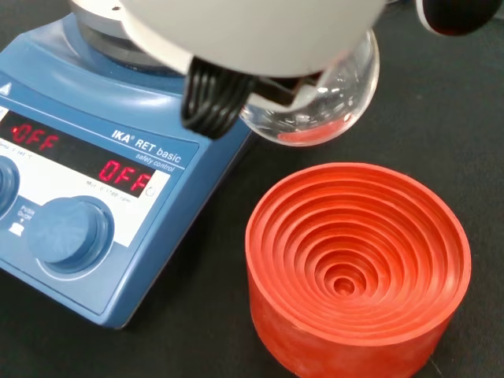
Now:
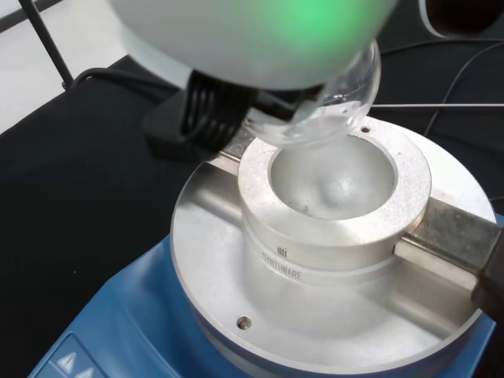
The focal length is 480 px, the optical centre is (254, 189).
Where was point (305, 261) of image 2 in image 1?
out of view
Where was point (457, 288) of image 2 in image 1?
out of view
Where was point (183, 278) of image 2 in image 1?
out of view
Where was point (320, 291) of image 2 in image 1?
out of view
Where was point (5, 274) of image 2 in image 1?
out of view
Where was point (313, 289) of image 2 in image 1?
out of view
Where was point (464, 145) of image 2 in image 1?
out of view
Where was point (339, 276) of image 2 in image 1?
out of view
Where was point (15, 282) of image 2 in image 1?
out of view
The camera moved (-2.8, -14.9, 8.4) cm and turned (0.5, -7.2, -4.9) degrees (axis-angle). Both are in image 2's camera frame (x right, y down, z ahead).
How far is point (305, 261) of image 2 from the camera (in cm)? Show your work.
In image 1: out of view, so can't triangulate
Depth by eye: about 18.3 cm
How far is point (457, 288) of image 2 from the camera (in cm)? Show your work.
In image 1: out of view, so can't triangulate
Depth by eye: about 18.1 cm
